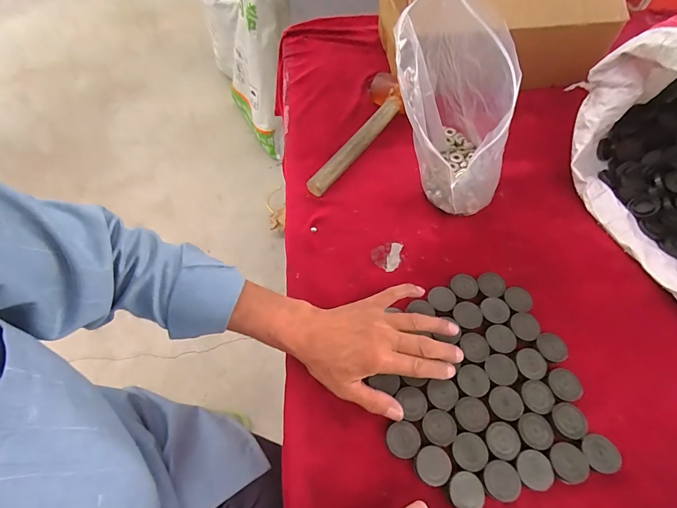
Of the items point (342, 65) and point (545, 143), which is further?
point (342, 65)

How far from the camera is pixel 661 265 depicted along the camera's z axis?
0.456 meters

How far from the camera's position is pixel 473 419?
361 millimetres

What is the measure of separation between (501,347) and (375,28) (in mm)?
757

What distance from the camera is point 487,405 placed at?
14.54 inches

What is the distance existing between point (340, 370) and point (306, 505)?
0.124 metres

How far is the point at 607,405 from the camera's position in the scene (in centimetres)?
38.5

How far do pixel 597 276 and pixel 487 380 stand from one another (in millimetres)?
225

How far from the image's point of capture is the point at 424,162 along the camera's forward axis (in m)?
0.528

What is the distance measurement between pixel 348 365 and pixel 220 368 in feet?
2.959

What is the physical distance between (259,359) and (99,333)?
0.483 meters

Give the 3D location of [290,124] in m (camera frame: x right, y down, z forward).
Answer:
(-0.088, -0.237, 0.657)

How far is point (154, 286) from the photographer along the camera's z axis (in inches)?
14.15

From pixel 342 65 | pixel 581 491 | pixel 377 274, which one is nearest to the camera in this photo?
pixel 581 491

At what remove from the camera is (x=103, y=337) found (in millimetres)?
1089

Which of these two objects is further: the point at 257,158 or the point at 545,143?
the point at 257,158

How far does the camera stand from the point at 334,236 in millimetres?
508

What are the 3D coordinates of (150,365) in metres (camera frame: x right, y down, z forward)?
(-0.580, 0.343, 1.117)

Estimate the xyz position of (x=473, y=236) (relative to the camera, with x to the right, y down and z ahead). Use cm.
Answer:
(18.8, -2.5, 50.5)

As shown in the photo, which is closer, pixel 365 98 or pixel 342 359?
pixel 342 359

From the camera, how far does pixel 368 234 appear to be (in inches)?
20.09

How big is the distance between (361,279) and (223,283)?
0.176 meters

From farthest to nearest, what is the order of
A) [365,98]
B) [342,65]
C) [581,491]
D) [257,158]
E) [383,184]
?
[257,158], [342,65], [365,98], [383,184], [581,491]
